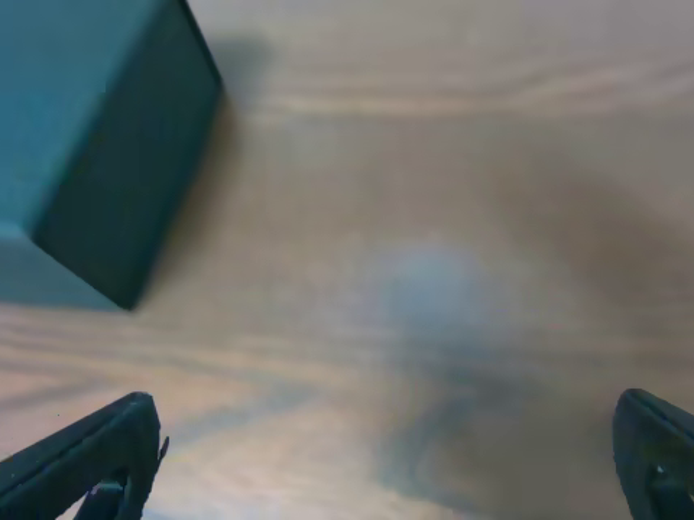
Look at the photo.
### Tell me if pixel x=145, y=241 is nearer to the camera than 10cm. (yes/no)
No.

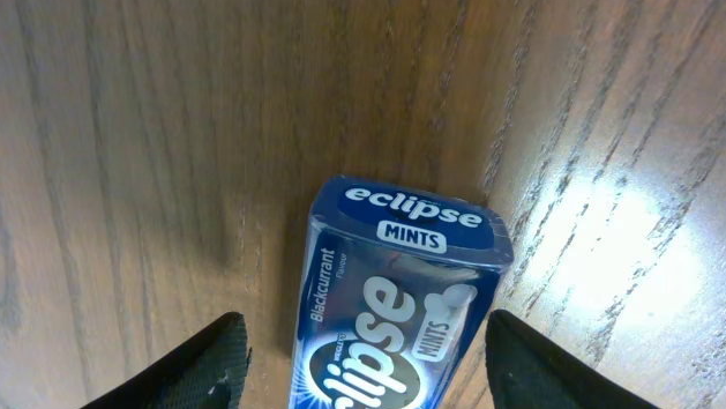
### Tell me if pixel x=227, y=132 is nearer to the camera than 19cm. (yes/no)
Yes.

